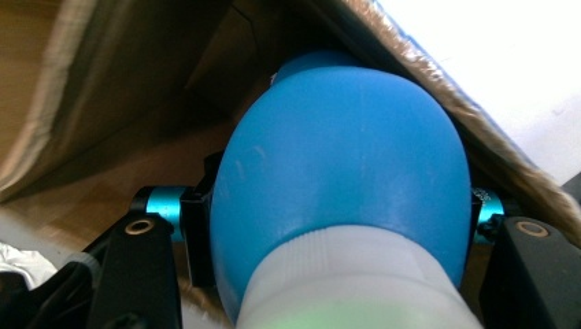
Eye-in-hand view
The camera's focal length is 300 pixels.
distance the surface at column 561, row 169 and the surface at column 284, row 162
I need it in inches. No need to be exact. ~11 inches
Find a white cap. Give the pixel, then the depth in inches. column 355, row 281, 2 inches
